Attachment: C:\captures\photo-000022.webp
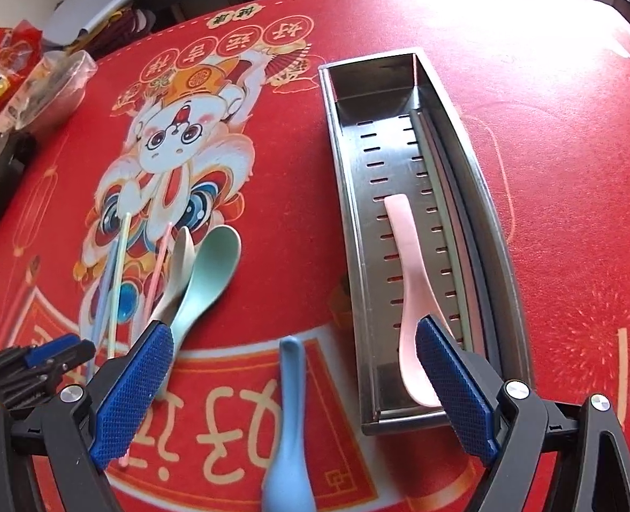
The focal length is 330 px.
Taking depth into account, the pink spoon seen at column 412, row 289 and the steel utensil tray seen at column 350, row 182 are 8.1 cm apart.
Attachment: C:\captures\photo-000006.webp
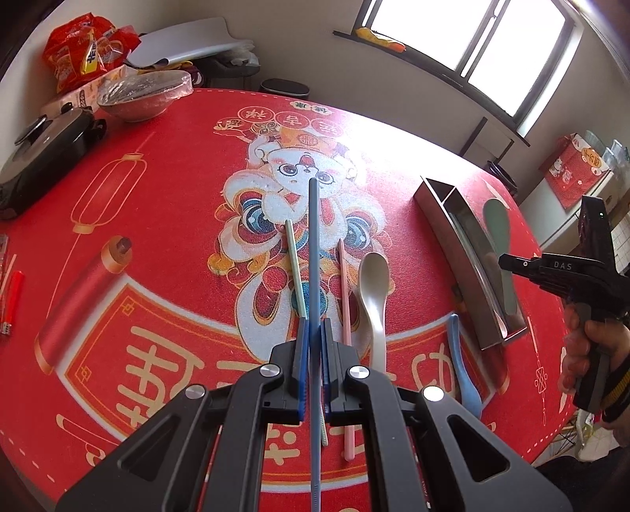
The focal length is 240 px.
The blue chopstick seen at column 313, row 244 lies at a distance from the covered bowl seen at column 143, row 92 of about 43.0 cm.
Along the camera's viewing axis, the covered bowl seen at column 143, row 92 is 26.6 cm out.
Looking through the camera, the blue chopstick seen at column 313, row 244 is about 14.7 cm away.
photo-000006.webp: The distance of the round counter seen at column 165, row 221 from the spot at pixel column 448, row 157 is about 67.9 cm.
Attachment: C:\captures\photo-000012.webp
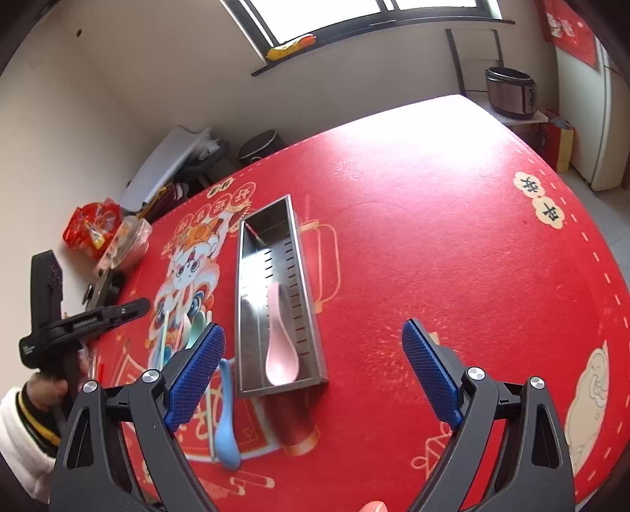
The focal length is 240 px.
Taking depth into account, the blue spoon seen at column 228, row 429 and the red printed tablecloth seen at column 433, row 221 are 35.7 cm apart.
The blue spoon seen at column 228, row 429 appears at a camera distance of 22.3 cm.
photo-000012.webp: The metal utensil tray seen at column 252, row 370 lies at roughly 25.1 cm from the camera.
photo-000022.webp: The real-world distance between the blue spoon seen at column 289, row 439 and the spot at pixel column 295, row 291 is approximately 10.3 cm.
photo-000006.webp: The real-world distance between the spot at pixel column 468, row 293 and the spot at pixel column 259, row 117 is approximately 46.1 cm.
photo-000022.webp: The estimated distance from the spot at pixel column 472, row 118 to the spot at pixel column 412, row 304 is 18.0 cm.
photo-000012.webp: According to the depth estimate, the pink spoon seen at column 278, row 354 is 25.9 cm from the camera.
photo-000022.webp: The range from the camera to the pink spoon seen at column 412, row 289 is 19.8 cm.
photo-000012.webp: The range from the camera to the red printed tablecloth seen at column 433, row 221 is 27.8 cm.
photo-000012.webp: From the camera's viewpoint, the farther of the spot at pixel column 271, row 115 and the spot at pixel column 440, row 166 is the spot at pixel column 271, row 115.
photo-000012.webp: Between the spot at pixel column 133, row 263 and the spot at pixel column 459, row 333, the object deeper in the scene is the spot at pixel column 133, row 263.
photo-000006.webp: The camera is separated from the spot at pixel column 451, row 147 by 127.2 cm.
